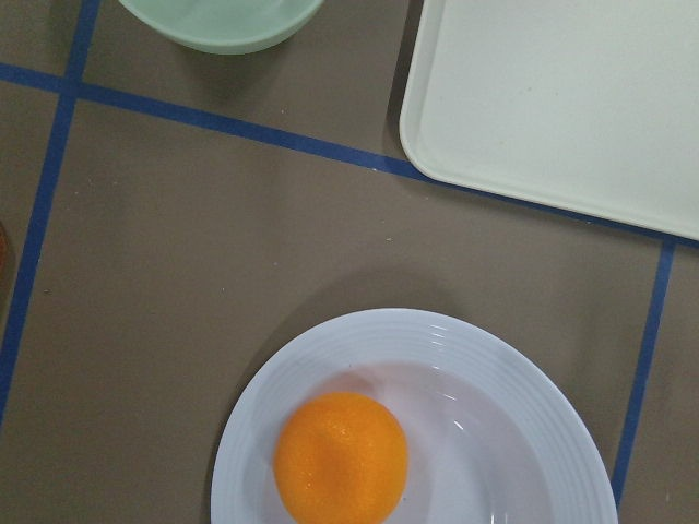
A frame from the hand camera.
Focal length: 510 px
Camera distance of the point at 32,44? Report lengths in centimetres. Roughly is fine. 31
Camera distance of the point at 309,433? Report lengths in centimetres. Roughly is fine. 29
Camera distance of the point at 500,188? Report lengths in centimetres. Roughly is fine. 32
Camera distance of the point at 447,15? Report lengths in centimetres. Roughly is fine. 33
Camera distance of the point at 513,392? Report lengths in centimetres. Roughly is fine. 31
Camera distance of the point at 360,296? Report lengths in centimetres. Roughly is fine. 33
